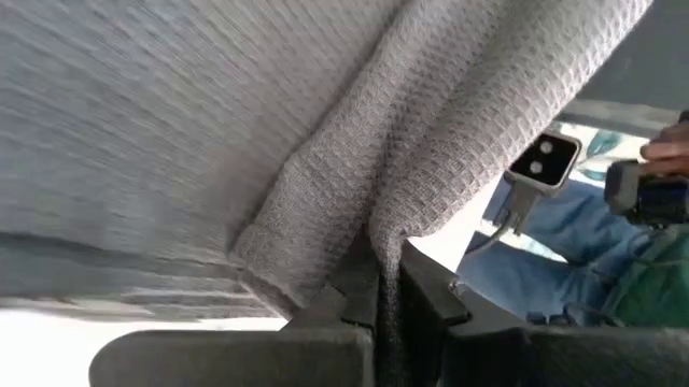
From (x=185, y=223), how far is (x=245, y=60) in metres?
0.050

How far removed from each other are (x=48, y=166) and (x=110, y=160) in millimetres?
11

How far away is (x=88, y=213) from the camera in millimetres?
82

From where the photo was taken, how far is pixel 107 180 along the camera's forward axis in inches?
3.24

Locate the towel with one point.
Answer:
[403,217]

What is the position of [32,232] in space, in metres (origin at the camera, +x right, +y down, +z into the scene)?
(-0.069, 0.008, 0.076)

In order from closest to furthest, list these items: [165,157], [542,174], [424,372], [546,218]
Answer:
[424,372]
[165,157]
[542,174]
[546,218]

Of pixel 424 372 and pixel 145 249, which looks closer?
pixel 424 372

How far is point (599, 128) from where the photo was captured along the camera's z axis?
1331 millimetres

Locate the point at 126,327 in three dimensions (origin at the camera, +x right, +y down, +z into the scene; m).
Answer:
(-0.064, 0.038, 0.100)

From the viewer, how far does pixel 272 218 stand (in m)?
0.109

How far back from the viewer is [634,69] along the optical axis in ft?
3.900

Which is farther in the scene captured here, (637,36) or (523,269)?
(637,36)

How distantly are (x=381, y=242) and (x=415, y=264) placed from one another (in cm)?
1.2

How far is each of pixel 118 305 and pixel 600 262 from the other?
2.663ft

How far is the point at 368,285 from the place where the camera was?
72 mm

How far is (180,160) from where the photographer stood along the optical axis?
0.093 meters

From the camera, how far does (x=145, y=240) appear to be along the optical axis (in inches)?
3.77
